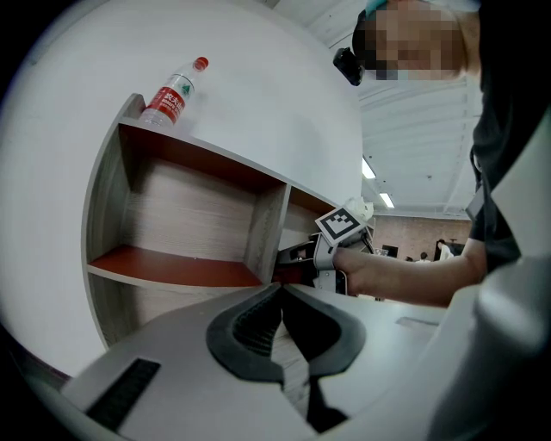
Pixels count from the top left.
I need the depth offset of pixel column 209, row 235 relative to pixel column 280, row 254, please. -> 3.9 cm.
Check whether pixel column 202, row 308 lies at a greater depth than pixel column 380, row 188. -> No.
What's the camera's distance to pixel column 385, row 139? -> 154.2 cm.
